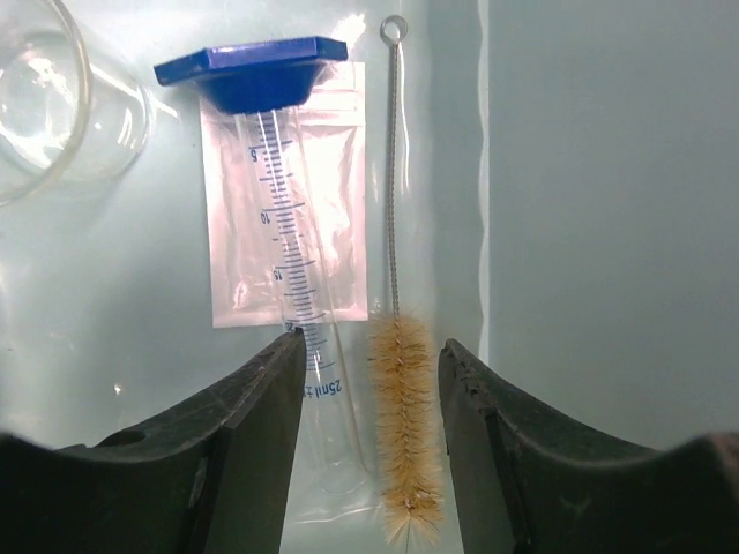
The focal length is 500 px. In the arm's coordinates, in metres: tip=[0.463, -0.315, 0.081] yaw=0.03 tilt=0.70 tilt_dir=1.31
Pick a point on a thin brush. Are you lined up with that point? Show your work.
Thin brush: at (401, 352)
Going straight down, the gripper lands at: (341, 301)
Gap right in the picture: about 0.023 m
Gap up in the picture: about -0.023 m
Picture right, in the arm's axes = (cos(yaw), sin(yaw)) = (cos(0.03), sin(0.03)) = (1.000, 0.030)
Picture up, in the arm's axes = (-sin(yaw), cos(yaw)) = (-0.030, 1.000)
Move = gap right * picture right + gap up * picture up = 0.023 * (1.000, 0.030) + (-0.023) * (-0.030, 1.000) = (0.024, -0.022) m
New position = tip + move = (0.463, -0.315) + (0.024, -0.022) = (0.487, -0.337) m
Distance to move = sqrt(0.024^2 + (-0.022)^2) = 0.033 m
Lined up (within 0.02 m)? 0.033 >= 0.02, so no
